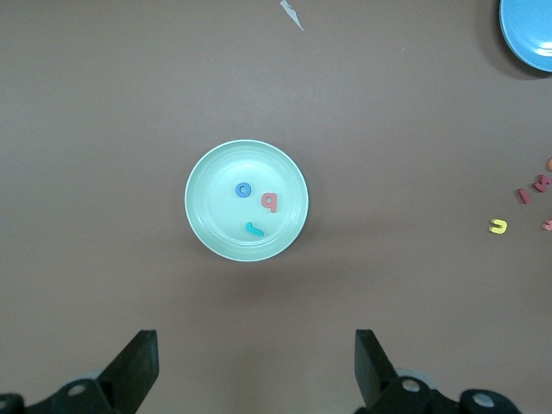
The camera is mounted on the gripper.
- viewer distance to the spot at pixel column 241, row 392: 61.7 cm
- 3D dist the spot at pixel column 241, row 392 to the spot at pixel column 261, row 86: 54.4 cm
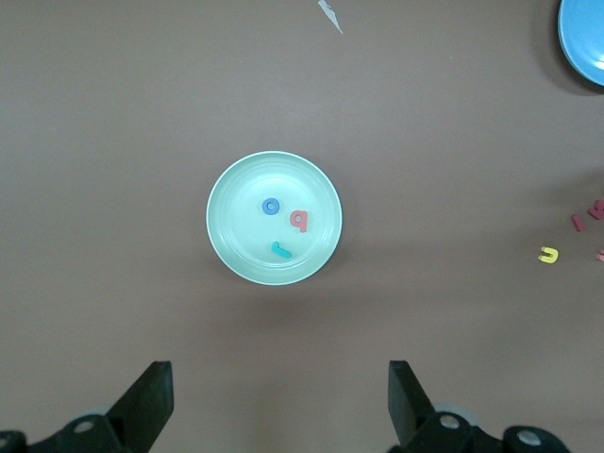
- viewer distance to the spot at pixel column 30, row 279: 57.0 cm
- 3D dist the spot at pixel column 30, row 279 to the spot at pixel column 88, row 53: 35.6 cm
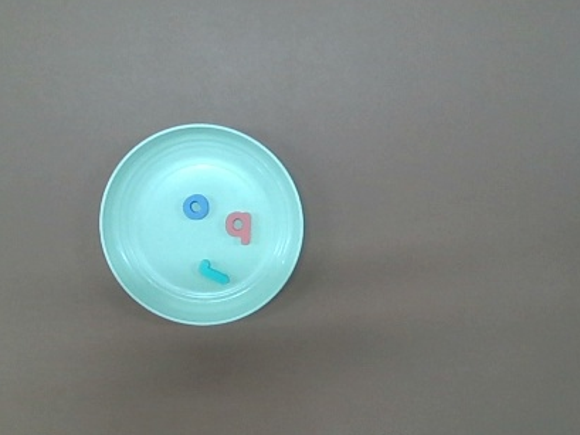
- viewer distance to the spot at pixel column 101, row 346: 56.0 cm
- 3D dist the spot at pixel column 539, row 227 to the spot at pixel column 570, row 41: 18.3 cm
